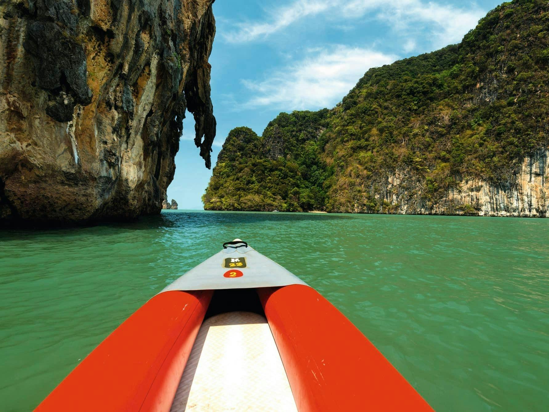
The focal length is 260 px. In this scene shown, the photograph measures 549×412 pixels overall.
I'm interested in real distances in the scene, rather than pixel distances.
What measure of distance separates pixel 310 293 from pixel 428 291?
10.3 feet

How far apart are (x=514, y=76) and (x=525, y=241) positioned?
200 feet

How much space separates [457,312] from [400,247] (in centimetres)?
581

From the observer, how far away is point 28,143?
31.2 feet

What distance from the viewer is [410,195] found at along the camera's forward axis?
190 feet

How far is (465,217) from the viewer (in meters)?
39.4

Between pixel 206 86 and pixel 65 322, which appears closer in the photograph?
pixel 65 322

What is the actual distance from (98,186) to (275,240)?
8.54m

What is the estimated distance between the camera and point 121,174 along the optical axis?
14.4 metres

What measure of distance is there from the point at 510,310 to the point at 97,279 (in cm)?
685

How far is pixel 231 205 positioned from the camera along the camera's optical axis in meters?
72.7

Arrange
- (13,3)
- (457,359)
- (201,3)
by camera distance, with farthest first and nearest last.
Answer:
(201,3) > (13,3) > (457,359)

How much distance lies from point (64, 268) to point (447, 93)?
268 ft

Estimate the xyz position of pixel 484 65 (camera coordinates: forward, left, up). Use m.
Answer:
(58.43, -48.40, 32.40)

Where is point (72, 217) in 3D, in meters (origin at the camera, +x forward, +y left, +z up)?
(12.69, 9.48, -0.52)

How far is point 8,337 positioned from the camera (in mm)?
2861

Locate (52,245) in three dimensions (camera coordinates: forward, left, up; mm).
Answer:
(8062, 6617, -1178)

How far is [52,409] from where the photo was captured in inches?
42.4

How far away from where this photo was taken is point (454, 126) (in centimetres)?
5759

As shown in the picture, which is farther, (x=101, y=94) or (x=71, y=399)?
(x=101, y=94)

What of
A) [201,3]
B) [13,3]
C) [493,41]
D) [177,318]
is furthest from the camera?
[493,41]

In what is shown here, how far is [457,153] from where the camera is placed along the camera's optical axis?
52901 mm

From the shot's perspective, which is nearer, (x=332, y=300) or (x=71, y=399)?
(x=71, y=399)
